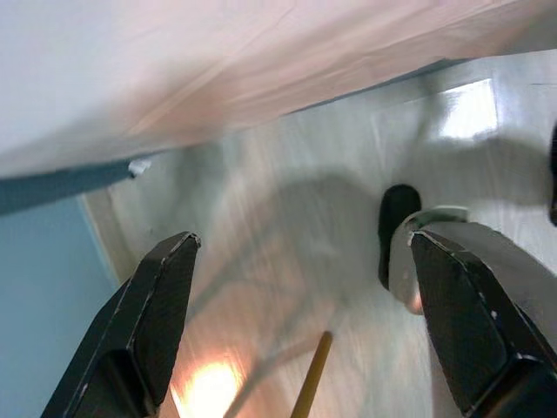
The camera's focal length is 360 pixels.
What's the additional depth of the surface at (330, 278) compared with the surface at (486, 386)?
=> 61.6 centimeters
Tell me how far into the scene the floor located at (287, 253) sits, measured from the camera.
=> 69.4 centimeters
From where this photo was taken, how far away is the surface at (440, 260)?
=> 9.4 centimeters
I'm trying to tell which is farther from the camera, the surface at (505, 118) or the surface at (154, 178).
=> The surface at (154, 178)
